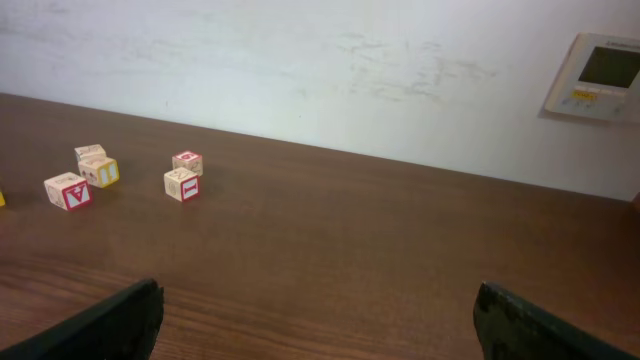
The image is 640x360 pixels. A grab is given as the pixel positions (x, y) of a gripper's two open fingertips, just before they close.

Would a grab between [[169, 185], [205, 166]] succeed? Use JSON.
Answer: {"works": false, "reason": "finger_hits_object"}

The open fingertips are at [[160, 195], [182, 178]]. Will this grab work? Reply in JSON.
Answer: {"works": true}

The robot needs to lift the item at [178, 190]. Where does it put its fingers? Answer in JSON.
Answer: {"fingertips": [[149, 197], [216, 188]]}

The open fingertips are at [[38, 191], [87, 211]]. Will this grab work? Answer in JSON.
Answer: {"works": true}

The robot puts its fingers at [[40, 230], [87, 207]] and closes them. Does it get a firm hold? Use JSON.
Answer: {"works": false, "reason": "misses"}

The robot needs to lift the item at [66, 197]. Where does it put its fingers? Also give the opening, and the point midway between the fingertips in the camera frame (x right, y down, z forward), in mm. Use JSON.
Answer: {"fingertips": [[35, 193], [96, 206]], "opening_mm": 78, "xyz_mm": [-294, 25, 376]}

